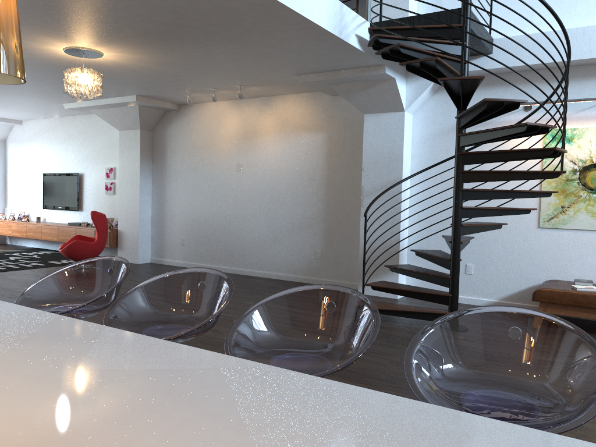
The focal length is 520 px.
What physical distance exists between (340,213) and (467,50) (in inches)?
126

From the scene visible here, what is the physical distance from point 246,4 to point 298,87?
10.8 ft

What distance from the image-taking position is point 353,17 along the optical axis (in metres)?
5.52

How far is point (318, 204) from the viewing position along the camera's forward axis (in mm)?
8027

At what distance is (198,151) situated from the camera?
933cm

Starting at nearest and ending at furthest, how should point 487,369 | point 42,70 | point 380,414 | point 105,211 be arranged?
point 380,414
point 487,369
point 42,70
point 105,211

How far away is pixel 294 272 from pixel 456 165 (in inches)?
143

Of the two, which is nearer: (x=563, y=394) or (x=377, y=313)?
(x=563, y=394)

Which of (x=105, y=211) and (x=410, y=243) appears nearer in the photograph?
(x=410, y=243)

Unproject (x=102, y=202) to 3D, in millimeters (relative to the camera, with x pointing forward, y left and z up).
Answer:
(10792, 4083, 444)

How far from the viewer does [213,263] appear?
9203 millimetres

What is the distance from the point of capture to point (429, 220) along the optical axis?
7092mm

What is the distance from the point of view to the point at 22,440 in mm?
985

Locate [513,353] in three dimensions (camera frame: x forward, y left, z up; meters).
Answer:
(1.59, -0.66, -0.40)

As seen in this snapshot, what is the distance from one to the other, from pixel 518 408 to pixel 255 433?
0.78 meters

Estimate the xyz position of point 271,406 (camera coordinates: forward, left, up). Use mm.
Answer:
(1178, 60, -418)

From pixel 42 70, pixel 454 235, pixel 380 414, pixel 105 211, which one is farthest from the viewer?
pixel 105 211

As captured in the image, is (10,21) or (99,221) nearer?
(10,21)

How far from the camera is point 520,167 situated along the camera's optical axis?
6463 millimetres

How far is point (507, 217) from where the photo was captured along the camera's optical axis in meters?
6.55

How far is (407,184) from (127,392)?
20.6 ft

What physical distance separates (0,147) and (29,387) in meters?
13.3

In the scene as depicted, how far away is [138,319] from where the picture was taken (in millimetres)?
2177
